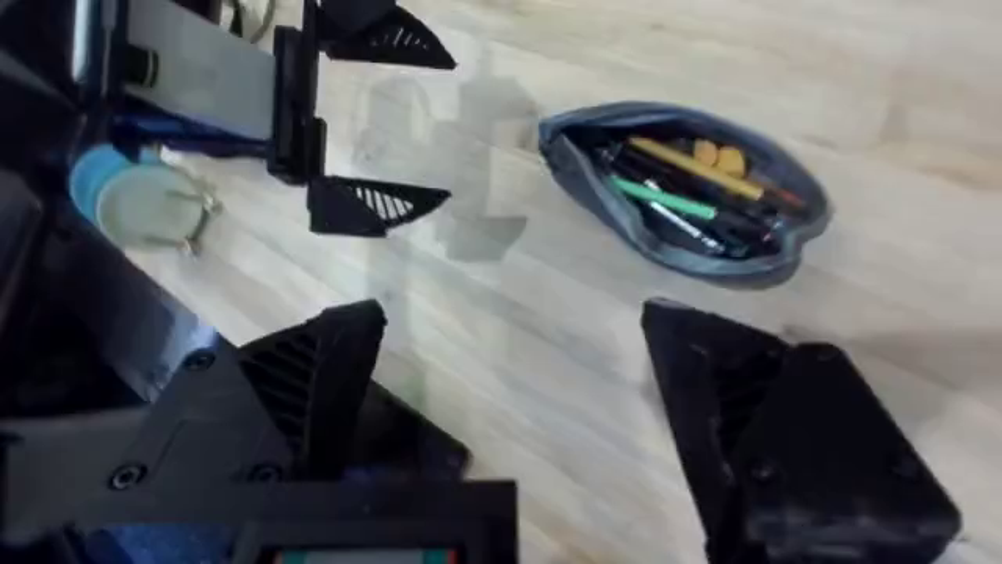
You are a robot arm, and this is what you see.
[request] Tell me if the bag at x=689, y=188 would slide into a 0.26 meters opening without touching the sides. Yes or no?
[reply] Yes
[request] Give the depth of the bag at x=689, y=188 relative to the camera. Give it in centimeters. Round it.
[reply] 45 centimeters
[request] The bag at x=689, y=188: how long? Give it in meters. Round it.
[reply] 0.23 meters
